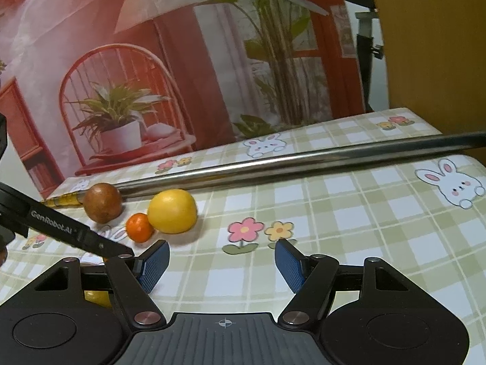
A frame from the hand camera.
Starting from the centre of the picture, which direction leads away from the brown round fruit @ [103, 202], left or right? right
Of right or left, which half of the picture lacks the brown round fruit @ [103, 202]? right
